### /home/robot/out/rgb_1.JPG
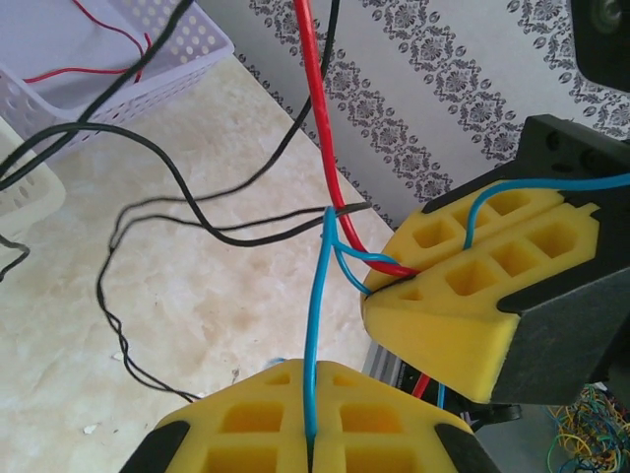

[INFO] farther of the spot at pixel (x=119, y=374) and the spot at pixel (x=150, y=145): the spot at pixel (x=150, y=145)
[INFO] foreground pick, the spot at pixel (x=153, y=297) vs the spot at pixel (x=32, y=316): the spot at pixel (x=32, y=316)
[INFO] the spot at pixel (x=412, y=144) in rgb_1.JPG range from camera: 64.0 cm
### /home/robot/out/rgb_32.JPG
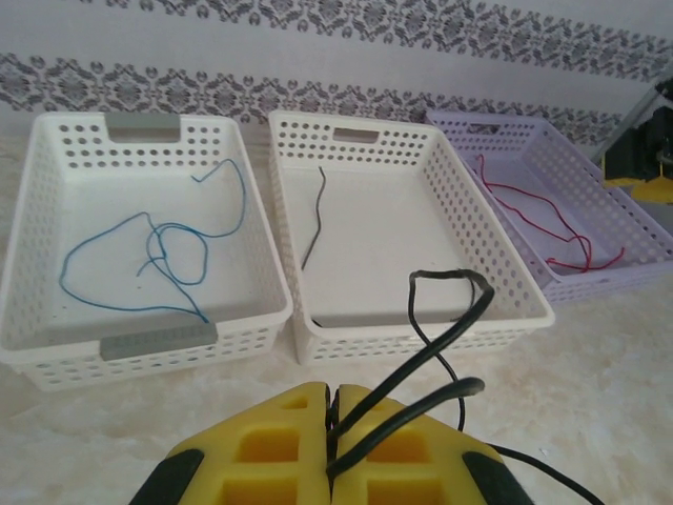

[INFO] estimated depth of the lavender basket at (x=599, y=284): 50.8 cm
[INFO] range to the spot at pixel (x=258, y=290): 43.2 cm
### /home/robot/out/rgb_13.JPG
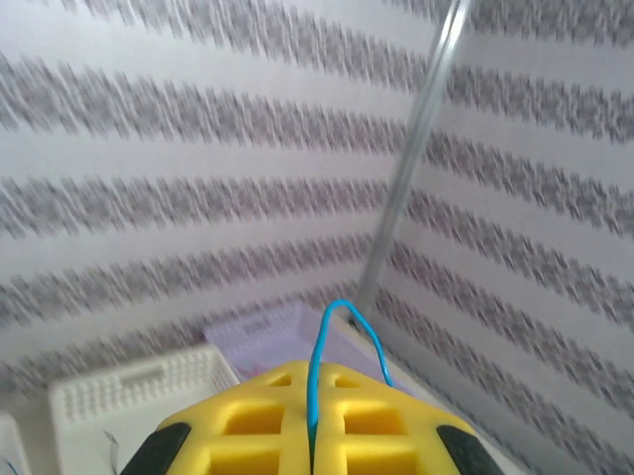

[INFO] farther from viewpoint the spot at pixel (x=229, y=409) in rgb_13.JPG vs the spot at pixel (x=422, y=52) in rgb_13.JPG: the spot at pixel (x=422, y=52) in rgb_13.JPG
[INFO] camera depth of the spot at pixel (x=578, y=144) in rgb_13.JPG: 65.1 cm
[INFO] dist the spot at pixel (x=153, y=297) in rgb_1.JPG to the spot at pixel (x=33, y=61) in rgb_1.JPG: 24.9 cm
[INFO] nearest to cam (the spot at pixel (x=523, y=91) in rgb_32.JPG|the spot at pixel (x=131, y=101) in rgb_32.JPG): the spot at pixel (x=131, y=101) in rgb_32.JPG
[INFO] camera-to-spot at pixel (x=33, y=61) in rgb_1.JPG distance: 35.7 cm
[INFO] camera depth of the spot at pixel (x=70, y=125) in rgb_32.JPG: 44.3 cm
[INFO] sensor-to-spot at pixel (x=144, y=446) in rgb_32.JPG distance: 32.2 cm
